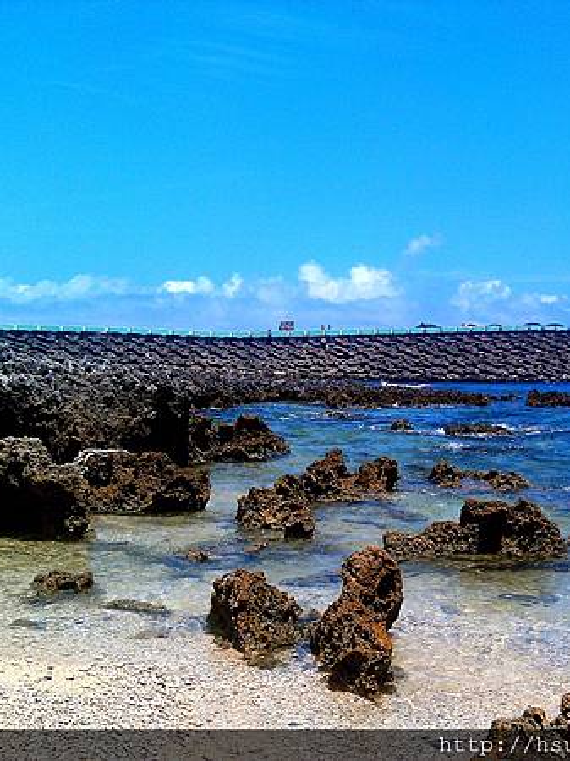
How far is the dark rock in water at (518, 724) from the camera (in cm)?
456.6
